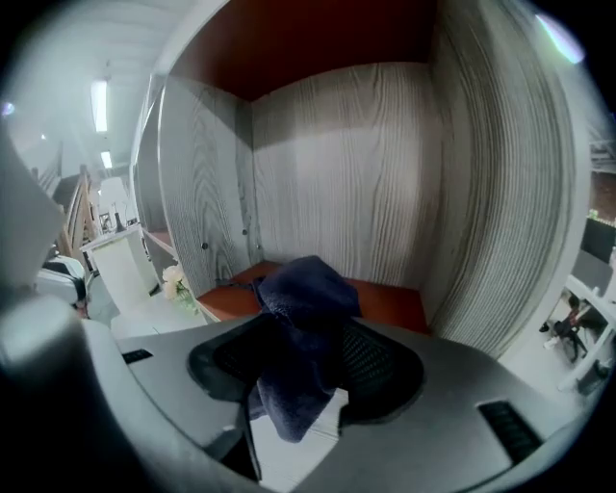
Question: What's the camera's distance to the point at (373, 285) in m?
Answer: The range from the camera to the point at (373, 285) is 0.173 meters.

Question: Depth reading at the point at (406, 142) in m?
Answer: The point at (406, 142) has a depth from the camera of 0.112 meters.

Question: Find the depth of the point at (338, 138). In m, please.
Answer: Seen from the camera, the point at (338, 138) lies at a depth of 0.141 meters.

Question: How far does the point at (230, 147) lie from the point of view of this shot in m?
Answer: The distance from the camera to the point at (230, 147) is 0.162 meters.

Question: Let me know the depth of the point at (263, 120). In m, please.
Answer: Looking through the camera, the point at (263, 120) is about 0.170 meters away.

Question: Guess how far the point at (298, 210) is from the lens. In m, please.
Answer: Looking through the camera, the point at (298, 210) is about 0.194 meters away.

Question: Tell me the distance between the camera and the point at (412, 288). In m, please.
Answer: The photo places the point at (412, 288) at a depth of 0.155 meters.

